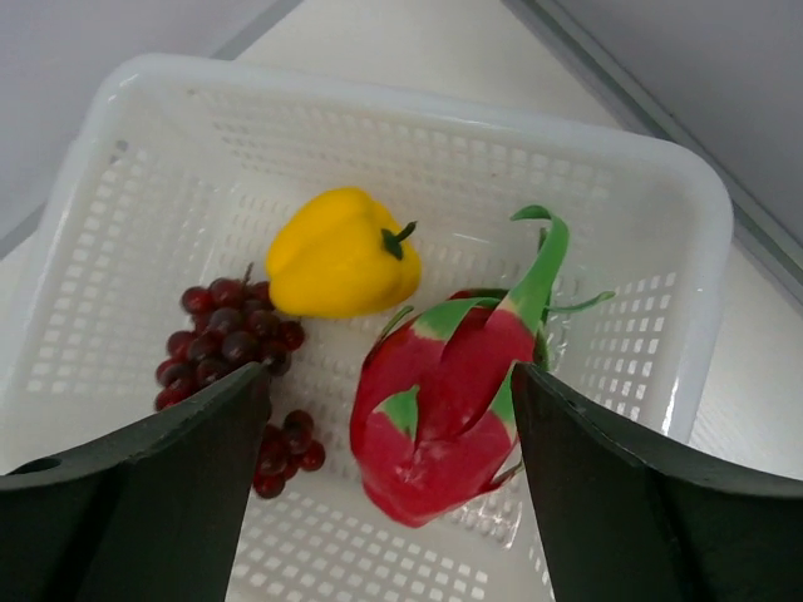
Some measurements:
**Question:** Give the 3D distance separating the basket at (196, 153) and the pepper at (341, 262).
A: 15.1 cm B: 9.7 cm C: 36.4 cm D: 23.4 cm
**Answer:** A

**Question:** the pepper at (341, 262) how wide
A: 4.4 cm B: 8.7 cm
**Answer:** B

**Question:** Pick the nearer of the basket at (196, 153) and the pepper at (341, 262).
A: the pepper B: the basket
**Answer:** A

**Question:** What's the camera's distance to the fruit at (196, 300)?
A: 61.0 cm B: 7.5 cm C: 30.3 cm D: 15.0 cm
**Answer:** C

